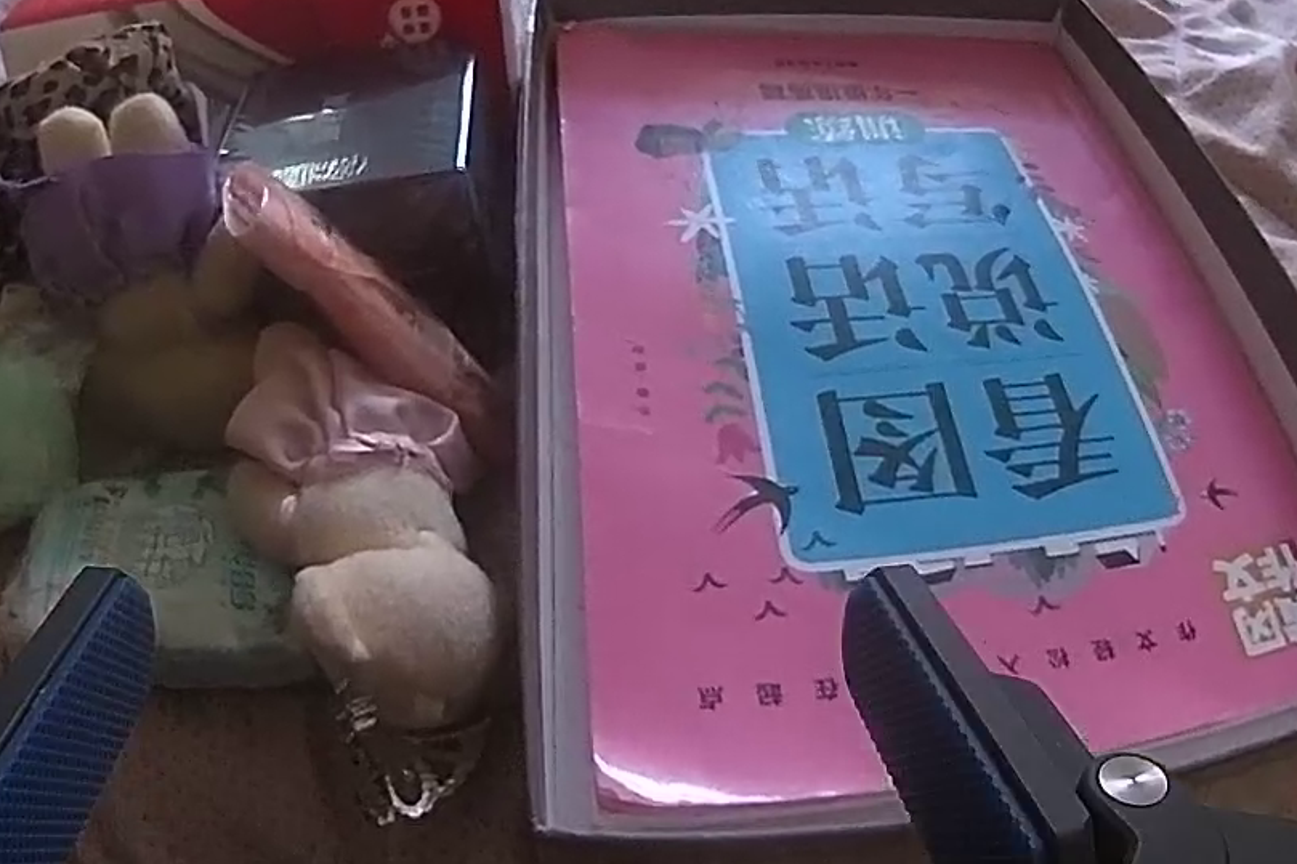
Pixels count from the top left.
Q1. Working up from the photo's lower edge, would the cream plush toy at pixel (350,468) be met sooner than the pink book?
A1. Yes

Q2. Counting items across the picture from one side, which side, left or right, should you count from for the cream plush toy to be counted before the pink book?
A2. Left

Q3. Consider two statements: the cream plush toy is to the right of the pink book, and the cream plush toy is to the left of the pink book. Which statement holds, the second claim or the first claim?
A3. The second claim

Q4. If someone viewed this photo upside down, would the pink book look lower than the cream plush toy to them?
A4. Yes

